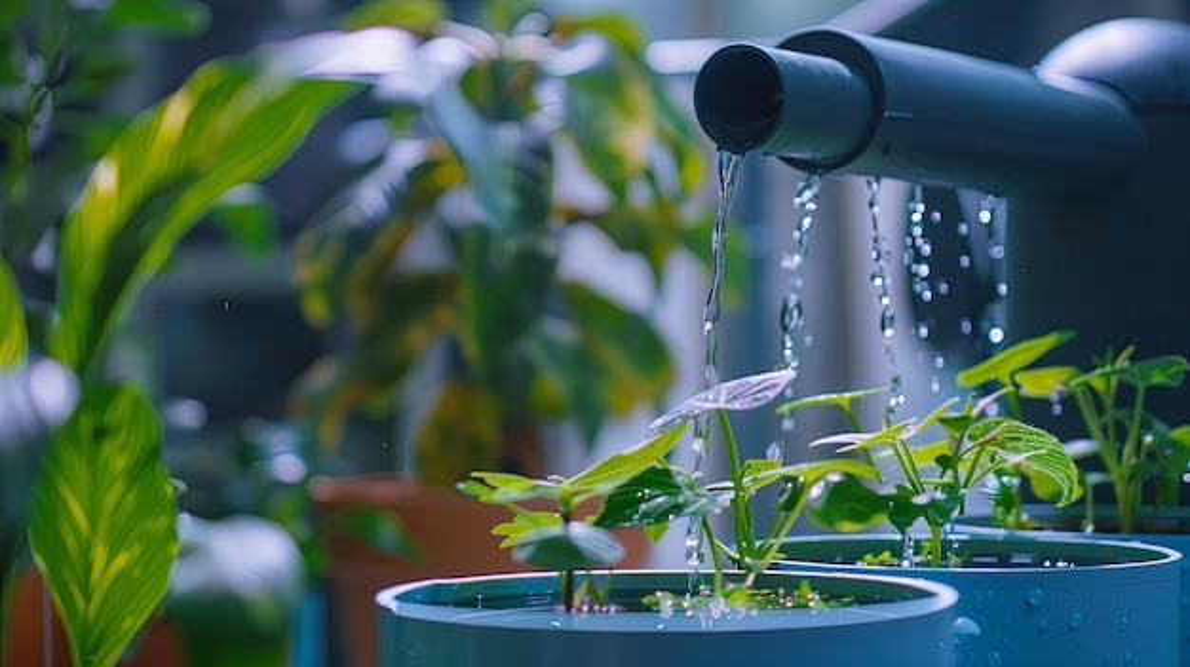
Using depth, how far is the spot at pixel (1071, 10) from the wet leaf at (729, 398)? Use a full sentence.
The distance separating the spot at pixel (1071, 10) and the wet leaf at (729, 398) is roughly 45.6 centimeters.

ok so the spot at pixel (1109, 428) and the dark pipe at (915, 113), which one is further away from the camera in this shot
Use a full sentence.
Of the spot at pixel (1109, 428) and the dark pipe at (915, 113), the more remote from the camera is the spot at pixel (1109, 428).

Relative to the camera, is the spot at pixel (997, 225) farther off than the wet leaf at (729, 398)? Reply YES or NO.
YES

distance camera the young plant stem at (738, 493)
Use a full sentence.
Seen from the camera, the young plant stem at (738, 493) lies at a depth of 75.5 centimeters.

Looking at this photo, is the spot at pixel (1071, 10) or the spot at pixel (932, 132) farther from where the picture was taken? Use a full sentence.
Of the spot at pixel (1071, 10) and the spot at pixel (932, 132), the camera is farther from the spot at pixel (1071, 10).

